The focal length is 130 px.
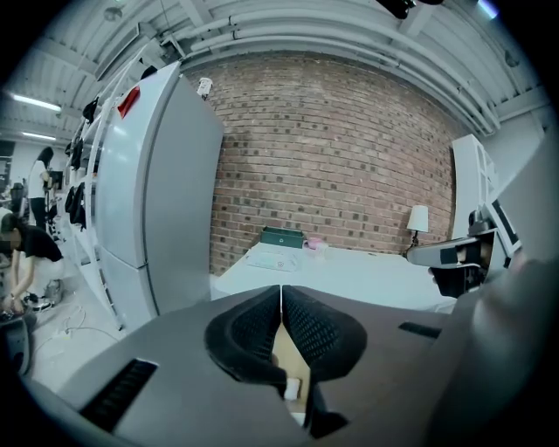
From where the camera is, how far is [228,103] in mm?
836

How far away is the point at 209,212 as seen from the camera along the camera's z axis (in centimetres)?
83.8

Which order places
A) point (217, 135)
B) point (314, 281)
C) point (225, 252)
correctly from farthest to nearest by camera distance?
1. point (225, 252)
2. point (217, 135)
3. point (314, 281)

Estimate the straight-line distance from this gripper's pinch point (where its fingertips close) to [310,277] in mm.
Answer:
354

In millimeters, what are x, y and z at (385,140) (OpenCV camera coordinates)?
(836, -650, 769)

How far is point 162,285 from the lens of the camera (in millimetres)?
473

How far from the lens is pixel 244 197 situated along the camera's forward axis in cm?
89.9

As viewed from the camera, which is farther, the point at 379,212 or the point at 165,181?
the point at 379,212

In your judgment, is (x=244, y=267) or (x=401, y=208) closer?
(x=244, y=267)

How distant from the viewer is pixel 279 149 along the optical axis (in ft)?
2.783

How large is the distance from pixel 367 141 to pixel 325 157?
376 millimetres

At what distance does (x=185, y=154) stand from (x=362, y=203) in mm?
1104

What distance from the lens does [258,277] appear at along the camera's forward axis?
1.258 feet

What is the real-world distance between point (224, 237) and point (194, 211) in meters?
0.319

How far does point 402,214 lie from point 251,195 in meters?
1.164

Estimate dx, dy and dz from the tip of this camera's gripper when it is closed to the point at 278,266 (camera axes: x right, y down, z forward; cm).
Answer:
(-1.2, 9.9, 32.9)

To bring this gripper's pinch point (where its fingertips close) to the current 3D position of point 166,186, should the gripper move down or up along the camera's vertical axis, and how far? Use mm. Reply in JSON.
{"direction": "up", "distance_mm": 208}

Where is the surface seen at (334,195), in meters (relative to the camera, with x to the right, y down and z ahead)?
(0.378, -0.181, 0.850)

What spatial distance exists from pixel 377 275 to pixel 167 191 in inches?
38.63

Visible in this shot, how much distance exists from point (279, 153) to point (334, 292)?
0.870 m

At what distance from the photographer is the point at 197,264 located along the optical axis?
2.522 feet

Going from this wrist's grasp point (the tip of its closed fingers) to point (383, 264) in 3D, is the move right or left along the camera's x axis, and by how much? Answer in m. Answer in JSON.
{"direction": "right", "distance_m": 0.580}

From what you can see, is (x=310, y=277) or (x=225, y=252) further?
(x=225, y=252)

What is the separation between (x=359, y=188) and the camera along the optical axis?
32.64 inches

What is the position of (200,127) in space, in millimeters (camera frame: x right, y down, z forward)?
(-426, -511, 557)

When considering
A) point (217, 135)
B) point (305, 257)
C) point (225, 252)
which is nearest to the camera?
point (305, 257)

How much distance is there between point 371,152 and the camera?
793mm
